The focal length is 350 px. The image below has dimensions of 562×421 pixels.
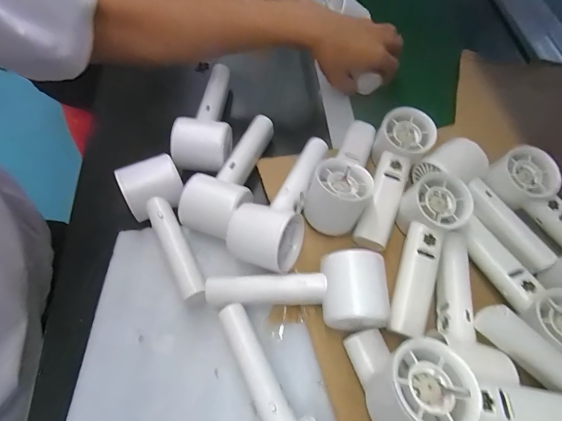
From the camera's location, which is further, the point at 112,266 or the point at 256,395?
the point at 112,266

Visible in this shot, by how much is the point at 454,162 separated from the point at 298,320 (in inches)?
9.52

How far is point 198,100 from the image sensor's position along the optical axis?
53.6 centimetres

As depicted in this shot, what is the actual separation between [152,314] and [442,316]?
26.8 centimetres

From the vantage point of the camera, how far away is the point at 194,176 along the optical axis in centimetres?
35.3

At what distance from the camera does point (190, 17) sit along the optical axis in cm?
35.8

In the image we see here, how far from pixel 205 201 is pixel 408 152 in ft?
0.717

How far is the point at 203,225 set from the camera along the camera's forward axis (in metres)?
0.351

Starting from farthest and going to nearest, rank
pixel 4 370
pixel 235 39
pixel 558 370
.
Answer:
pixel 235 39
pixel 4 370
pixel 558 370

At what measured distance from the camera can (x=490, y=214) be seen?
0.362 metres

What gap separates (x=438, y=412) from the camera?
215 millimetres

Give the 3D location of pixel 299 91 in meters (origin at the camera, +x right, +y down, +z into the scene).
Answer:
(0.025, -0.160, 0.465)

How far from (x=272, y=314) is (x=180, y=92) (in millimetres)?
378

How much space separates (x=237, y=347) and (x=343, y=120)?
334 mm

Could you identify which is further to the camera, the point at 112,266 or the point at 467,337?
the point at 112,266

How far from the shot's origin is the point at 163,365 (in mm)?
305

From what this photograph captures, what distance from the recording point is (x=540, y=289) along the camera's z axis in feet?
1.021

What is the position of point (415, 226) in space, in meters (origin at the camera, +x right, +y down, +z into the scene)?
(0.129, 0.016, 0.332)

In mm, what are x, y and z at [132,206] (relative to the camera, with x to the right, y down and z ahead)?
(-148, -4, 345)

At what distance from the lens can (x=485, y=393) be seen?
233mm

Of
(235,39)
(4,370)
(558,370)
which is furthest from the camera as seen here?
(235,39)

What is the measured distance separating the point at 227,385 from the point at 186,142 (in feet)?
0.811

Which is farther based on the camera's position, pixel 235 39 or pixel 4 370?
pixel 235 39
